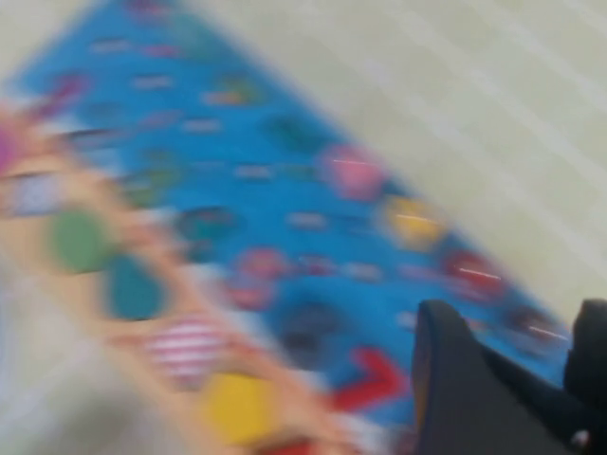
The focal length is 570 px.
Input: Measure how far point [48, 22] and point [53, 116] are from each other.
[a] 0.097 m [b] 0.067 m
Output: [b]
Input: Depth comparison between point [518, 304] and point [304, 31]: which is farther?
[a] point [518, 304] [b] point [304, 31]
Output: [b]
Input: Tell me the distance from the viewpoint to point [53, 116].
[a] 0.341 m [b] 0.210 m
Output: [a]
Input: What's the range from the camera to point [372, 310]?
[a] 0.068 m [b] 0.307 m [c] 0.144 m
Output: [b]
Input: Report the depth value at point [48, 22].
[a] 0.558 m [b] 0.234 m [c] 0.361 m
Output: [c]
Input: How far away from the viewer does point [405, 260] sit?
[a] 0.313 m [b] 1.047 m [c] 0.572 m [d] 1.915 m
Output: [a]
